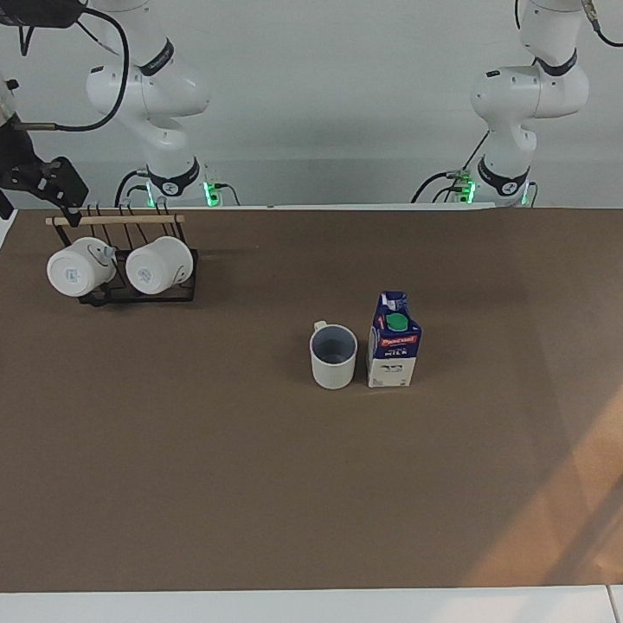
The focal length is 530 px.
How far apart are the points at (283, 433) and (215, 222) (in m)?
0.55
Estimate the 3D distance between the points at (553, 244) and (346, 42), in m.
0.87
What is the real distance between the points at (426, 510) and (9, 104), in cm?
77.7
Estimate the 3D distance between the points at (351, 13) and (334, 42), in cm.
9.6
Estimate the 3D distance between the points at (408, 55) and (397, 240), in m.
0.73
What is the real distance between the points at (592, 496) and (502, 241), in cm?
56.5
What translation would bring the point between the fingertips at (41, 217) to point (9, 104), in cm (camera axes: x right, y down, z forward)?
5.2, -9.0, -15.1
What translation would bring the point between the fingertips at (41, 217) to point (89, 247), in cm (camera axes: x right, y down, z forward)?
-7.1, 0.5, 28.0
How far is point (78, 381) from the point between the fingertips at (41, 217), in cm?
38.2
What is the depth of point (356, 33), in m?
1.54
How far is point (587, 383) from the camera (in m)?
0.99
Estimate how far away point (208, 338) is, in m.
1.04
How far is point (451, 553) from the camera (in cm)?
81.4
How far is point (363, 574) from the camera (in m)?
0.79
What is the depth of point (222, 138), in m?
1.80
